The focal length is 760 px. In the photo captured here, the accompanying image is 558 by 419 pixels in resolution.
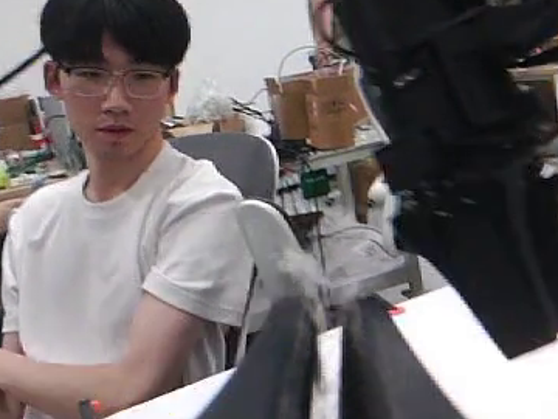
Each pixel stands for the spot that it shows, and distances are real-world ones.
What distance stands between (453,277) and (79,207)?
0.763m

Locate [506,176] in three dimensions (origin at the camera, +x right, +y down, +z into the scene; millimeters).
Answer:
(85, -12, 278)

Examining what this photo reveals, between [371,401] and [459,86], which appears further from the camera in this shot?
[459,86]

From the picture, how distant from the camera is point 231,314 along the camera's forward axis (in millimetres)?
900

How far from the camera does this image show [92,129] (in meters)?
0.938

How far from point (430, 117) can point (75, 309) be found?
0.749 m

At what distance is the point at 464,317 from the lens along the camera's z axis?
0.806 metres

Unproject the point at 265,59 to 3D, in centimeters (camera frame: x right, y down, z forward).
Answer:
(-7.0, -78.9, 394.7)

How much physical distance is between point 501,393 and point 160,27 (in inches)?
21.85

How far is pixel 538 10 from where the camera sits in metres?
0.295

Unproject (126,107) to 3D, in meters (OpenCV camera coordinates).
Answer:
(-0.182, -0.122, 0.912)

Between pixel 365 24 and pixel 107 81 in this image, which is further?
pixel 107 81

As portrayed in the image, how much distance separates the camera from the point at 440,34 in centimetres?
30.0

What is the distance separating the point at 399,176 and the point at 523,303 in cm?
6.8

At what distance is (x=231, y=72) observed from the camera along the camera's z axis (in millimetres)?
3883

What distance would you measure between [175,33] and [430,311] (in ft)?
1.458

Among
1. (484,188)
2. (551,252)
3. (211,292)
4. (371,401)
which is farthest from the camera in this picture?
(211,292)

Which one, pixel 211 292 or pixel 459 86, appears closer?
pixel 459 86

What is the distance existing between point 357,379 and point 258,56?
12.865ft

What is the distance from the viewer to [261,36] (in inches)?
154.98

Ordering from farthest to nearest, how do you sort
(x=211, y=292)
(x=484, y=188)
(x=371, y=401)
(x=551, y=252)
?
(x=211, y=292) → (x=551, y=252) → (x=484, y=188) → (x=371, y=401)

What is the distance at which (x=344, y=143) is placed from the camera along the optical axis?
2.749 m

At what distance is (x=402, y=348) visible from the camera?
3.99 inches
